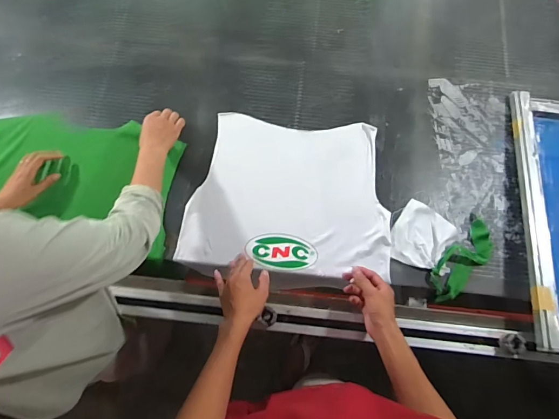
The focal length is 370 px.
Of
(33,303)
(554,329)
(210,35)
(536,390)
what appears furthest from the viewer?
(536,390)

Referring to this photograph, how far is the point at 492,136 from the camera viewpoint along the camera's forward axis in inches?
35.16

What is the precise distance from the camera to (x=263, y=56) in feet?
3.095

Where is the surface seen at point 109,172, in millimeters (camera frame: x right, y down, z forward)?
(-385, -84, 861)

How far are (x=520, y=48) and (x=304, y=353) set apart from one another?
1221 millimetres

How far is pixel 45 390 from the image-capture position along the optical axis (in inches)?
26.11

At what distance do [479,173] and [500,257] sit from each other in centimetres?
19.9

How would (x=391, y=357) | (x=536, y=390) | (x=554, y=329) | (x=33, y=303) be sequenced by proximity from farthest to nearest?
(x=536, y=390), (x=554, y=329), (x=391, y=357), (x=33, y=303)

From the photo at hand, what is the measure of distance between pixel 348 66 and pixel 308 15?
181 mm

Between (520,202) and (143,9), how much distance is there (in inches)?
41.23

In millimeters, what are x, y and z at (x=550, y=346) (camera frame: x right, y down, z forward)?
(517, 262, 698)

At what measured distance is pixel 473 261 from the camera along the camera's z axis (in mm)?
806

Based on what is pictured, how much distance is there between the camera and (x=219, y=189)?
2.747 ft

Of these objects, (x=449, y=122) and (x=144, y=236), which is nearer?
(x=144, y=236)

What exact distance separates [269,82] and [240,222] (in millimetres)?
365

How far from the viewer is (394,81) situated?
0.914 m

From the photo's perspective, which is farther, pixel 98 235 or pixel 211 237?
pixel 211 237

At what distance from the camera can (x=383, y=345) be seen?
0.638 m

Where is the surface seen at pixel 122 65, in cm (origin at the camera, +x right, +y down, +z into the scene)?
(-39.2, -36.2, 94.8)

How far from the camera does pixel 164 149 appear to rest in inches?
31.06

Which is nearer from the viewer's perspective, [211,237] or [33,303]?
[33,303]

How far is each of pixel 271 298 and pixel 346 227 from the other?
0.225 metres

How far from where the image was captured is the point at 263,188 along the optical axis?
847 mm
